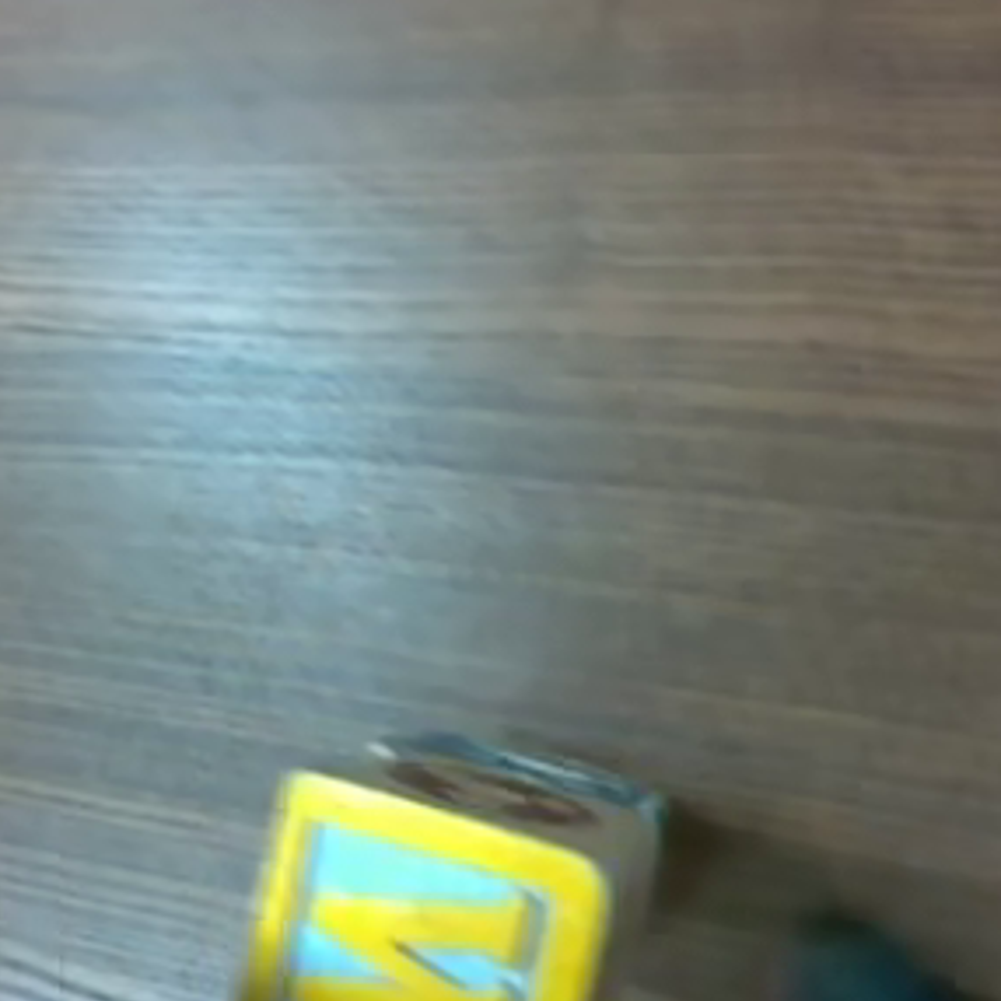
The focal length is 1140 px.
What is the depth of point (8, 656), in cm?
22.8
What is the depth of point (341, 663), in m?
0.202
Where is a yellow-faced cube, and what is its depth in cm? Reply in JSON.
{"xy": [460, 852], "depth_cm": 9.8}
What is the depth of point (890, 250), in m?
0.177
